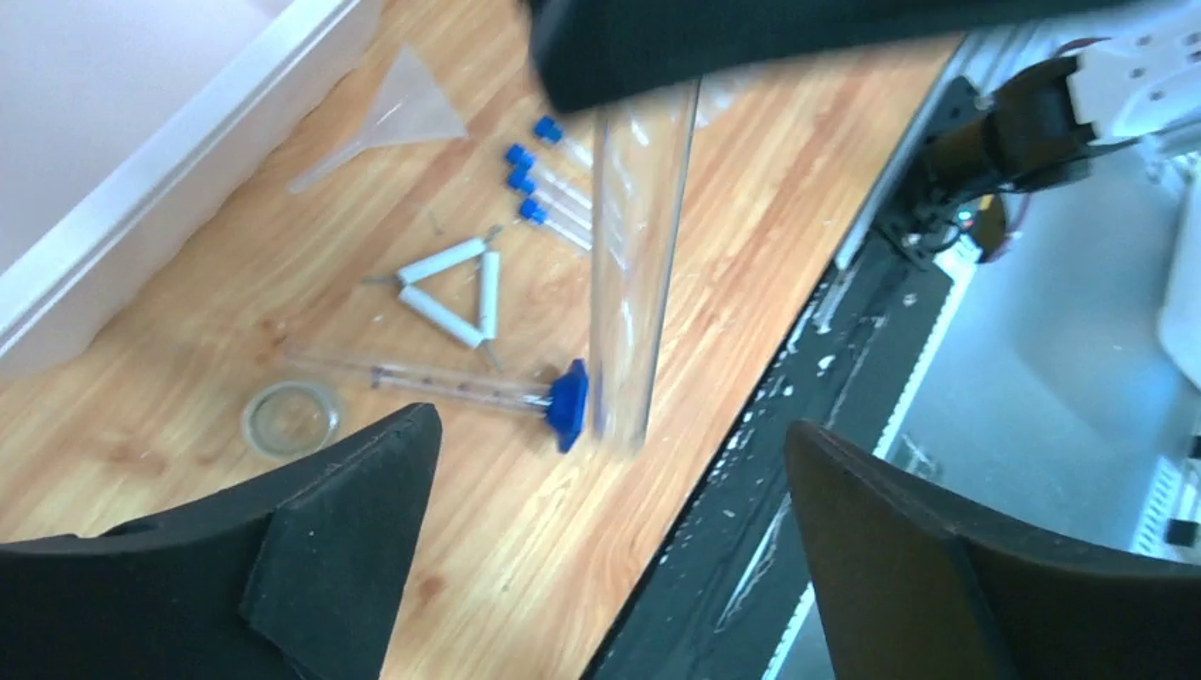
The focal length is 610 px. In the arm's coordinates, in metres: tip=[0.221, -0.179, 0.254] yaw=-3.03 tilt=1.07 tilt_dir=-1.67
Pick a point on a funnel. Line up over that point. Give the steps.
Funnel: at (411, 116)
Where the gripper would land: (466, 429)
Gap right in the picture ~ -0.047 m
Gap up in the picture ~ 0.189 m
Picture right, in the arm's axes = (cos(yaw), sin(yaw)) = (cos(-3.03), sin(-3.03)) = (-0.994, -0.111)
Picture up, in the arm's axes = (-sin(yaw), cos(yaw)) = (0.111, -0.994)
Move = gap right * picture right + gap up * picture up = -0.047 * (-0.994, -0.111) + 0.189 * (0.111, -0.994) = (0.068, -0.183) m
Goal = tip + move = (0.221, -0.179) + (0.068, -0.183) = (0.289, -0.362) m
Distance to move = sqrt(0.068**2 + (-0.183)**2) = 0.195 m
Lined up before the move (within 0.02 m)? 0.195 >= 0.02, so no
